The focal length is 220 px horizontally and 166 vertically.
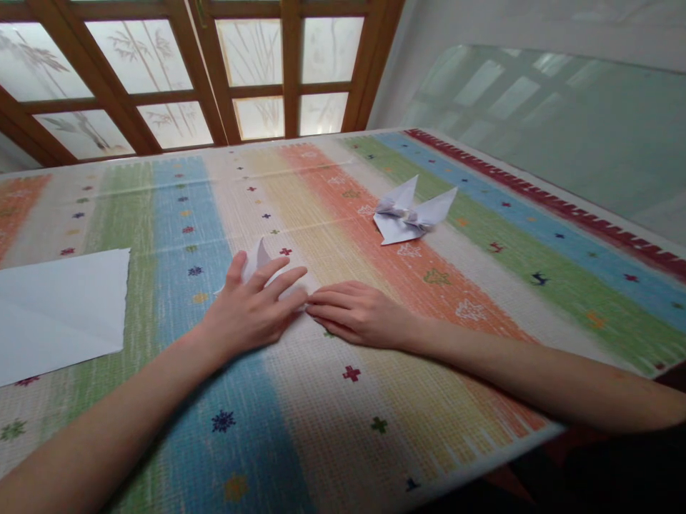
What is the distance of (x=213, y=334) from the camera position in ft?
0.643

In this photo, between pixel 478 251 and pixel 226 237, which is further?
pixel 478 251

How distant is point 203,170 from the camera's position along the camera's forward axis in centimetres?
47.5

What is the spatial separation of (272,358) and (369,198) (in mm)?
427

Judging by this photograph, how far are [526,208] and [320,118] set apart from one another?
6.424 ft

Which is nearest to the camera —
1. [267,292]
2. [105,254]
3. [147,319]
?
[267,292]

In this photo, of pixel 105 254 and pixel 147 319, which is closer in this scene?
pixel 147 319

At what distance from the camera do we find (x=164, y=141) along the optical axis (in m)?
1.450

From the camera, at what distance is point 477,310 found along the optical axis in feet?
1.170

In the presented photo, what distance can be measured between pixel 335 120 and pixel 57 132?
2026 mm

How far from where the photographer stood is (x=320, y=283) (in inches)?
12.98

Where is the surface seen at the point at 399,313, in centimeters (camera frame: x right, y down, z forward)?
(6.0, 8.6, 27.2)

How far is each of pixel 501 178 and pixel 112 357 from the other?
865 mm

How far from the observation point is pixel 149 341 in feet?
0.748

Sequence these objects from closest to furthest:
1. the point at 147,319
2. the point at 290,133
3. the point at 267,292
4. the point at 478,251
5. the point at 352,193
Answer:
the point at 267,292
the point at 147,319
the point at 478,251
the point at 352,193
the point at 290,133

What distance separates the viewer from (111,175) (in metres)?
0.418

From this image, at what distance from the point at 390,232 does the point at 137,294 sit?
0.421 metres

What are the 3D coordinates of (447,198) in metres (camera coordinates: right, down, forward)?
(0.161, -0.124, 0.405)

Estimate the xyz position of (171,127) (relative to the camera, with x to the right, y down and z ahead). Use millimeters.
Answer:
(-1239, -1256, 1390)

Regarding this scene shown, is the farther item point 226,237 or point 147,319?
point 226,237

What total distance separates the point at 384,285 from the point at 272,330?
7.40 inches

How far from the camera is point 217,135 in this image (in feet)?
5.233

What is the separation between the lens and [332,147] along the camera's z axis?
2.089ft
